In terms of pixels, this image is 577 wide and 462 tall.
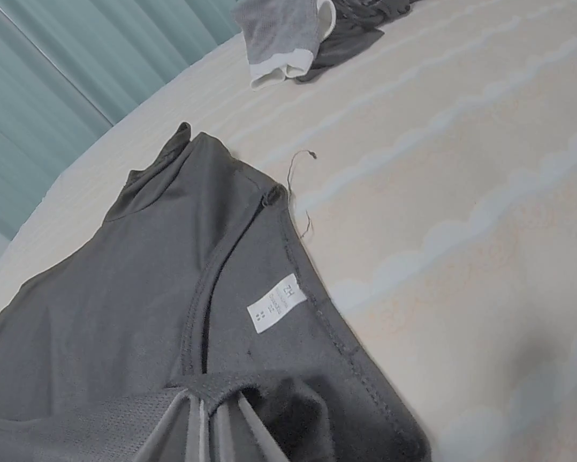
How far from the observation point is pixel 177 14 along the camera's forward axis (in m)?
1.129

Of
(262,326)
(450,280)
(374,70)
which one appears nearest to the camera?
(450,280)

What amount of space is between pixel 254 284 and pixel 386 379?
0.087 meters

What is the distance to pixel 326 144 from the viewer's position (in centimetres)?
22.1

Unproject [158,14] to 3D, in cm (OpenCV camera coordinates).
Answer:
(-57.3, -112.6, 109.5)

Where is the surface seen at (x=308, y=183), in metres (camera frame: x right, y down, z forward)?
(0.014, -0.034, 0.201)

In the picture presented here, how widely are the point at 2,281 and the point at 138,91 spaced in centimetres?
126.8

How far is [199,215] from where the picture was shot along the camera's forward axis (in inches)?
8.40

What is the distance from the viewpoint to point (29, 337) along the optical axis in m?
0.218

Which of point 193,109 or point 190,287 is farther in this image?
point 193,109

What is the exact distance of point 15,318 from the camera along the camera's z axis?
10.62 inches

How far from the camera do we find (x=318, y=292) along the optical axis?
0.455ft

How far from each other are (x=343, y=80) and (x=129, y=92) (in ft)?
4.977

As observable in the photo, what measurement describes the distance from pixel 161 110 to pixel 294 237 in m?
0.683

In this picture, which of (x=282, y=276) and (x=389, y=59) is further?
(x=389, y=59)

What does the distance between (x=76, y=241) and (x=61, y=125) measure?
1514 millimetres

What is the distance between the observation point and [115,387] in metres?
0.136

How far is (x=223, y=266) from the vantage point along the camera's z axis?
7.14 inches

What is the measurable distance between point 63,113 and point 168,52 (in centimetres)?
73.6

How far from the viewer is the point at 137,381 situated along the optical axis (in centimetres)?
13.5

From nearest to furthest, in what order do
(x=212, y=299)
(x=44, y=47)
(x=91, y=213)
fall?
(x=212, y=299) → (x=91, y=213) → (x=44, y=47)

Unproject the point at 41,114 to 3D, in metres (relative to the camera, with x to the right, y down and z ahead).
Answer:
(-1.421, -0.752, 1.154)

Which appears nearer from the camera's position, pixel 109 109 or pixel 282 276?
pixel 282 276
